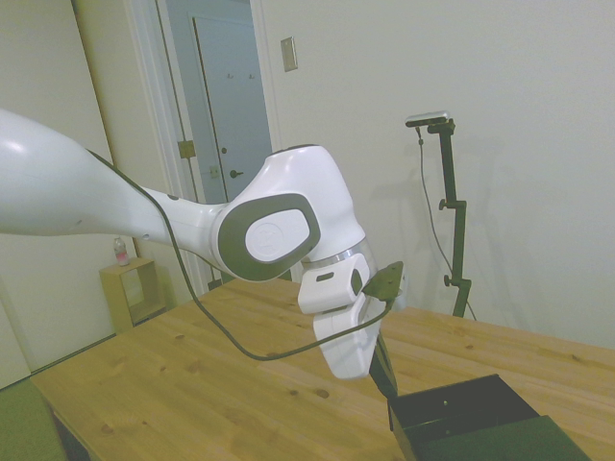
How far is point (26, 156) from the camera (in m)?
0.302
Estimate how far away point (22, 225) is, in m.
0.318
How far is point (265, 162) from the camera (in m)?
0.426
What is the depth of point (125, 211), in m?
0.427
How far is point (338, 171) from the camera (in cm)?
43.4
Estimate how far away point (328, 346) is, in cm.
39.5
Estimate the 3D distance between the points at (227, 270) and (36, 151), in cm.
19.1
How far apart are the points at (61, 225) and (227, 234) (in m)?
0.149
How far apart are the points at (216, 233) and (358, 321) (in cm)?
18.6
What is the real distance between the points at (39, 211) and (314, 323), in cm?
27.4
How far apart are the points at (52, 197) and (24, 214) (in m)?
0.024
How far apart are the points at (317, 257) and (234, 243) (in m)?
0.103
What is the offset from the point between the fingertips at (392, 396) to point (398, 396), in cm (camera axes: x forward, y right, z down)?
-1.2, 0.5, -0.5
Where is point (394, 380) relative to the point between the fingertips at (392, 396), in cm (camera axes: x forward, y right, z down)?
-0.8, 0.1, -2.4
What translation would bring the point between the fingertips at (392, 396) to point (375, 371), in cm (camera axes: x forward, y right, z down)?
-2.2, -2.7, -4.1
